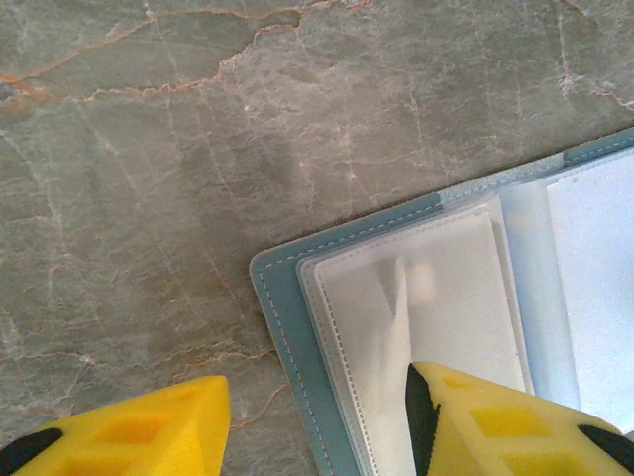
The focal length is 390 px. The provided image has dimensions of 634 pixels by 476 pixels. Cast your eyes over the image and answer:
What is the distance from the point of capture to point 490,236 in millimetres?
121

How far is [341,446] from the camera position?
0.412ft

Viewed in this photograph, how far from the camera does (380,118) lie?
0.11 meters

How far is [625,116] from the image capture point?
0.409ft

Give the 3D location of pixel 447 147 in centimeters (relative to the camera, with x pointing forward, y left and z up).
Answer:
(11.5, -4.0, 2.7)

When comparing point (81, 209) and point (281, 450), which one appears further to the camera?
point (281, 450)

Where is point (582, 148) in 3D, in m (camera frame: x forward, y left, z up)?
(0.124, -0.087, 0.029)

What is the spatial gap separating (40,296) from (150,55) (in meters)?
0.07

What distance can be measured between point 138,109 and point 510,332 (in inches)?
5.17

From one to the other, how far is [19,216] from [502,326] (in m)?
0.14

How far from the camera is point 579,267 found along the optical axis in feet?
0.42

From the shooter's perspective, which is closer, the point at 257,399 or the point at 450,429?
the point at 450,429

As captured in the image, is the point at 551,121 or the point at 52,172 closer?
the point at 52,172

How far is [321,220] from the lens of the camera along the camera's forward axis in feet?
0.37

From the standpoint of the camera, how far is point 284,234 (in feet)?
0.36

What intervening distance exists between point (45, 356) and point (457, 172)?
0.418ft

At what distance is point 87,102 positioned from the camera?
3.77 inches
